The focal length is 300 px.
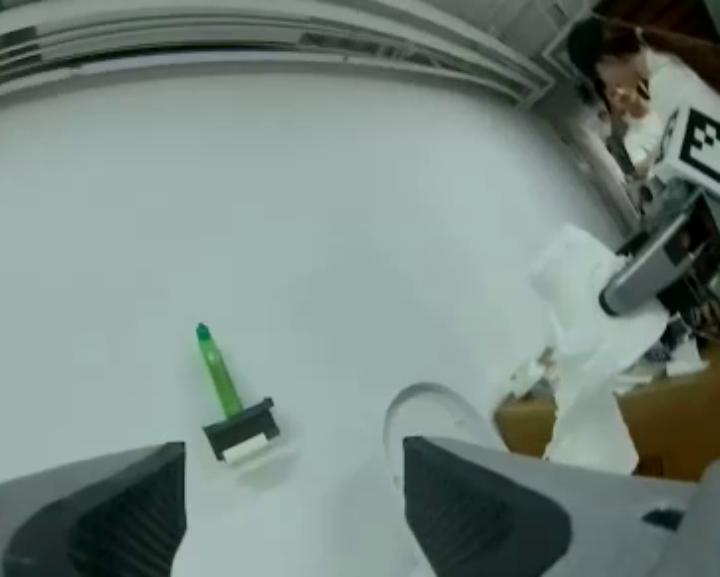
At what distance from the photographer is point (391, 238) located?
114.1cm

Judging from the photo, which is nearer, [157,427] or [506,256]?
[157,427]

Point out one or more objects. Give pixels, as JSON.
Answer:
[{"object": "holder", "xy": [242, 431]}]

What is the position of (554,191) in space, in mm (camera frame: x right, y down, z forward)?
(1688, -823, 2383)

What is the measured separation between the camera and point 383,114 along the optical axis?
1533 mm

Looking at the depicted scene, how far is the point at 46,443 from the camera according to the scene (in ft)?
1.298

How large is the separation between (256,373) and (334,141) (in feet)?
3.342

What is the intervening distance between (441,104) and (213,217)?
6.242 feet

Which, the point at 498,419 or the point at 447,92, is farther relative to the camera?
the point at 447,92

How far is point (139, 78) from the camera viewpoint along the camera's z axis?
2.942 ft

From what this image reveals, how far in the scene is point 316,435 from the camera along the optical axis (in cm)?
72.9

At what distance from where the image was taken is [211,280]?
74.7 centimetres

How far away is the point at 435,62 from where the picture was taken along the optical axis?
6.410 ft

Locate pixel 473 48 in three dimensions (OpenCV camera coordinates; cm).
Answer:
(93.6, -181.3, 193.8)

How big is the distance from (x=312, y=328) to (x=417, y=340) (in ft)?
1.227

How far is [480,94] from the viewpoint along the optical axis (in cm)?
258.6

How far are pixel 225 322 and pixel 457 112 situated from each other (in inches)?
87.02

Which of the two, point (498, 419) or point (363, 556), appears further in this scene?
point (498, 419)
